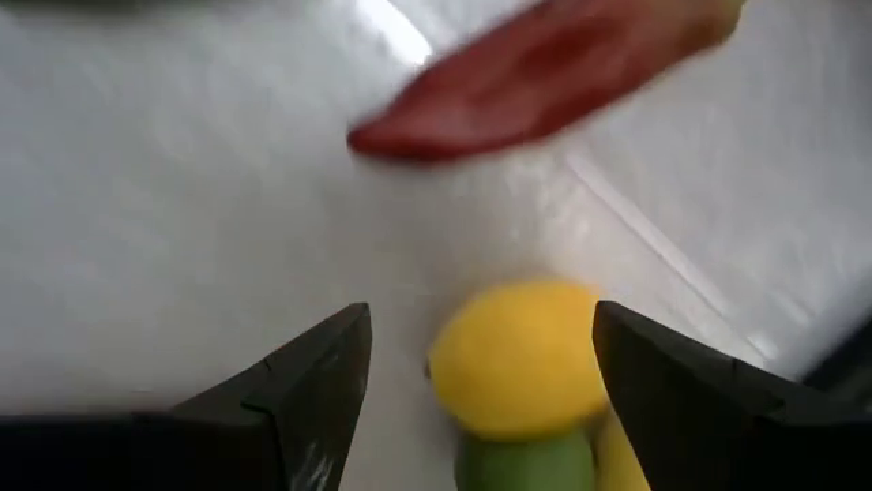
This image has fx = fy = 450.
how much further does the gripper need to advance to be level with the yellow fruit at x=518, y=358
Tell me briefly.
The gripper's remaining advance to be level with the yellow fruit at x=518, y=358 is 3.6 cm.
